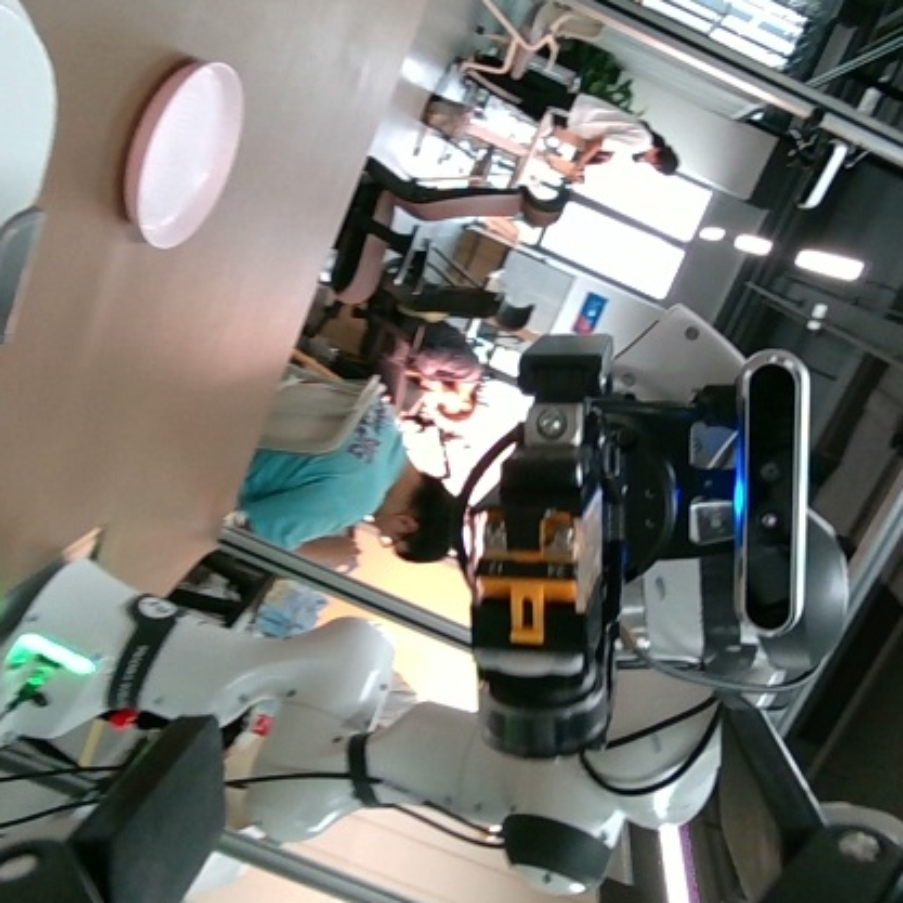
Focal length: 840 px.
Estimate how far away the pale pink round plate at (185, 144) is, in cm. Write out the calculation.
True size ≈ 17.2 cm
Edge pixels: (147, 240), (218, 64)
Size in pixels = √((218 − 147)² + (240 − 64)²) = 190 px
Distance from the camera = focal length × true size ÷ size in pixels = 840 × 17.2 ÷ 190 = 76.0 cm
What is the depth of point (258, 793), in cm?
82.9
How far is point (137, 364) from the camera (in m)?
0.882
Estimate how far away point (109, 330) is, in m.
0.796
